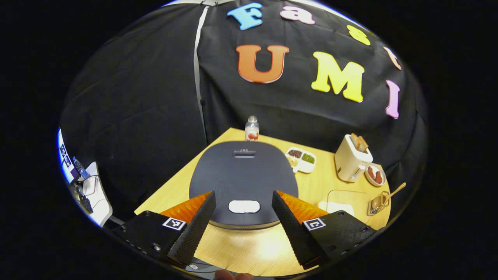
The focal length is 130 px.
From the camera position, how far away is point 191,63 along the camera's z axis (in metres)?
0.602

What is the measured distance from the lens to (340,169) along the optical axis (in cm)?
42.0

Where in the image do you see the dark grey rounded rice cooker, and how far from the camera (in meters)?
(244, 177), 0.217 meters

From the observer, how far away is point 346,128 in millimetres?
587

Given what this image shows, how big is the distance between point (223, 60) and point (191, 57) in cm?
22.8

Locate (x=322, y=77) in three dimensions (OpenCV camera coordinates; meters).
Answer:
(0.413, -0.399, 0.513)

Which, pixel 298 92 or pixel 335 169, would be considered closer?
pixel 335 169

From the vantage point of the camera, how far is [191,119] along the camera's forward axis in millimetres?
821

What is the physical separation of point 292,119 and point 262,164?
539 mm

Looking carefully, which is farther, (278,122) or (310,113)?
(278,122)

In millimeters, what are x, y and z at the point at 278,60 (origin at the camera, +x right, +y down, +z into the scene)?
(171, -513, 549)

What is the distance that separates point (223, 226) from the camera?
146 mm

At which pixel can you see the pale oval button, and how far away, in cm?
[244,206], 16.1 cm

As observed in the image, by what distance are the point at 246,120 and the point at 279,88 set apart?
1.021 feet

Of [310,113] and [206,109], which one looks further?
[206,109]

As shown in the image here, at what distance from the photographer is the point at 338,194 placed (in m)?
0.266

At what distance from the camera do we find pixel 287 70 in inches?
22.32

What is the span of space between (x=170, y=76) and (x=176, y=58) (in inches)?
5.66

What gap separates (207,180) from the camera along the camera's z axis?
20.7 cm
